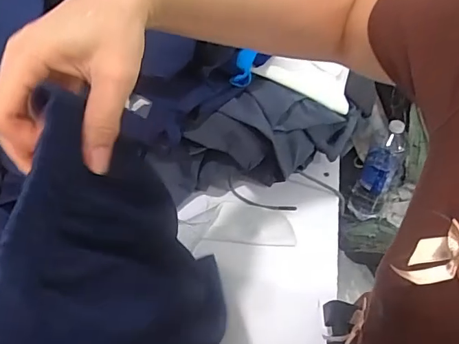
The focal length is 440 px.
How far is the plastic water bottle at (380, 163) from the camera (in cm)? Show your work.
Opposite edges: (402, 121), (360, 219)
Actual span ≈ 27.0 cm
Apparent span = √((402 − 360)² + (219 − 121)²) = 107 px
Depth = focal length × actual span ÷ apparent span = 440 × 27.0 ÷ 107 = 111.0 cm
